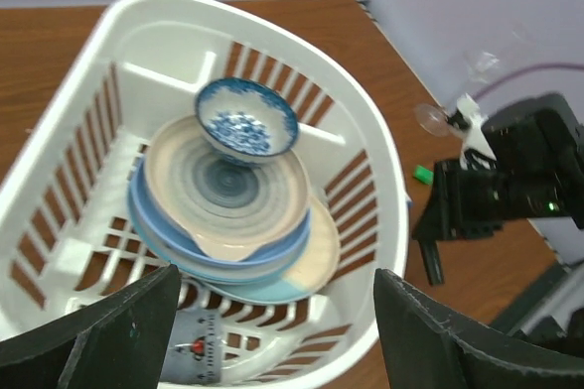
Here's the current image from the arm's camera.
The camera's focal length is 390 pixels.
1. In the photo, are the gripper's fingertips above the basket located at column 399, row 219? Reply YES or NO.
NO
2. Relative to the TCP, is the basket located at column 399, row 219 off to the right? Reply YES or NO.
YES
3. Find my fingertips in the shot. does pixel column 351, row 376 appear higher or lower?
lower
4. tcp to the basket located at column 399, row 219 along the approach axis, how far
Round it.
17 cm
